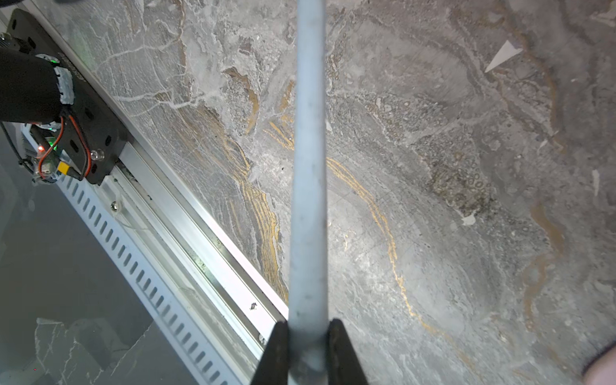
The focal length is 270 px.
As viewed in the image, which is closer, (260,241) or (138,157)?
(260,241)

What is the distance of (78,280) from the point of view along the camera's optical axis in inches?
12.78

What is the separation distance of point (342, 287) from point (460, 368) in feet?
0.31

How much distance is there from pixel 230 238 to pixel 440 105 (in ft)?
0.64

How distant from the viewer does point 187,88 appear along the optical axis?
0.24m

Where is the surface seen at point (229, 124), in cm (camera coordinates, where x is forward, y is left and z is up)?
(22.6, 6.7, 5.4)

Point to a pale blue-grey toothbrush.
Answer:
(307, 156)

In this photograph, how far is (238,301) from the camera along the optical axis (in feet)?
0.81

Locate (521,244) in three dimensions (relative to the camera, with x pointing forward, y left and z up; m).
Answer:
(0.165, -0.133, -0.030)

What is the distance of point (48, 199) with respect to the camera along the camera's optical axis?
0.33 meters

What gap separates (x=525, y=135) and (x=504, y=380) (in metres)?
0.15

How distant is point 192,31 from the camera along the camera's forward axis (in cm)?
22.7

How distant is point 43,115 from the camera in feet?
0.86

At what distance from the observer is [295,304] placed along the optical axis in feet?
0.29

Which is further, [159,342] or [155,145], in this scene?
[159,342]

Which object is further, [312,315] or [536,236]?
[536,236]

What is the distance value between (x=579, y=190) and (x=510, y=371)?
0.12 metres

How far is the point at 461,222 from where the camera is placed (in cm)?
17.5
